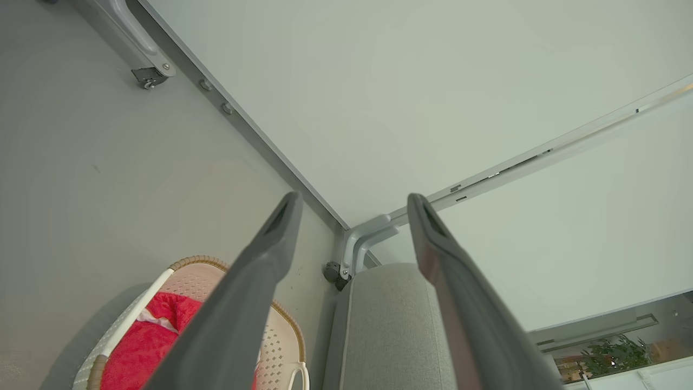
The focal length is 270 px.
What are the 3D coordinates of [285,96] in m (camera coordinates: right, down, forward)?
(-0.168, -0.251, 0.740)

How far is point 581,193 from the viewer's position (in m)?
0.819

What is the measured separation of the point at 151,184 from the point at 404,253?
865mm

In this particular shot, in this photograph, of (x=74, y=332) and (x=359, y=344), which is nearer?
(x=74, y=332)

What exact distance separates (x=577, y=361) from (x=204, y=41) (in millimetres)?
5024

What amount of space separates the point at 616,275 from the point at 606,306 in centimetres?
23.5

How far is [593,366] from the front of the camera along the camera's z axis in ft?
10.112

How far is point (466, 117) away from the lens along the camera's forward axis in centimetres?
72.4

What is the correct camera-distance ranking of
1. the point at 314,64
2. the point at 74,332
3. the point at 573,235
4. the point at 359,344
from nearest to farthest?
the point at 74,332, the point at 359,344, the point at 314,64, the point at 573,235

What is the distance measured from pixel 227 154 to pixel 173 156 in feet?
0.520

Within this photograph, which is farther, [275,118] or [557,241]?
[557,241]

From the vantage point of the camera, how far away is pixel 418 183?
86.2 cm

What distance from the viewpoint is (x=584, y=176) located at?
2.577 feet

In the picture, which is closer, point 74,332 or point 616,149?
point 74,332

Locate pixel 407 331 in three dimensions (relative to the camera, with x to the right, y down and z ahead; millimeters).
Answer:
(140, 326, 585)

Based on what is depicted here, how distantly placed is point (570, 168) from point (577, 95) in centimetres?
22.9

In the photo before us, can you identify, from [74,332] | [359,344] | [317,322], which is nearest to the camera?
[74,332]

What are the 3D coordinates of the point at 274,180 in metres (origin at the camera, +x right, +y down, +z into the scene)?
(-0.236, -0.018, 0.882)

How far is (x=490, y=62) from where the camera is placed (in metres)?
0.640

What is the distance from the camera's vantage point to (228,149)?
2.518ft

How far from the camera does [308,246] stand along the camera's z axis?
2.884ft

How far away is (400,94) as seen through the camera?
707 millimetres

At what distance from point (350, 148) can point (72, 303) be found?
2.218ft
